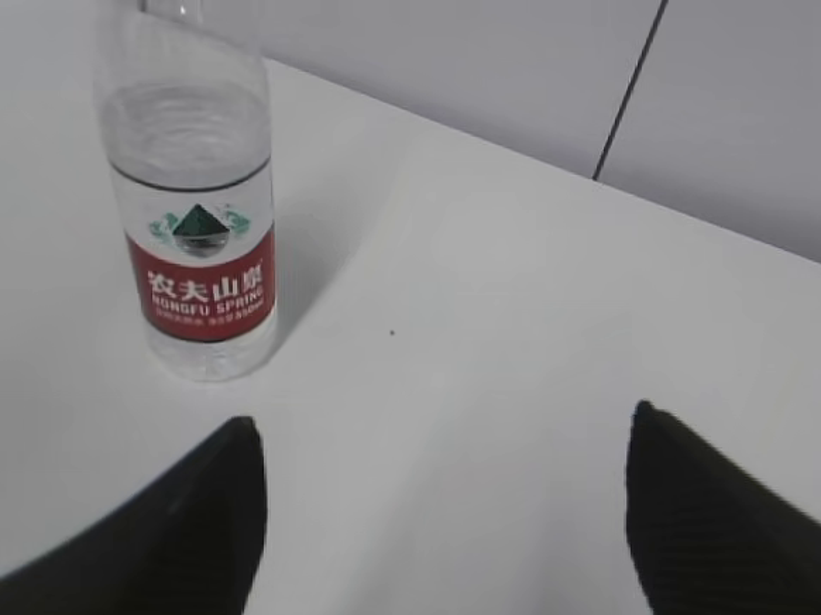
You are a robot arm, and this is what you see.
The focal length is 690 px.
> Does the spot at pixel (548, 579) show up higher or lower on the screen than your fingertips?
lower
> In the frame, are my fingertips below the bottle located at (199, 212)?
yes
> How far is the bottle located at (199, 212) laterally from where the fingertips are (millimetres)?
left by 91 mm
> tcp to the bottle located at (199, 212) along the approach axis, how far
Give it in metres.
0.157 m
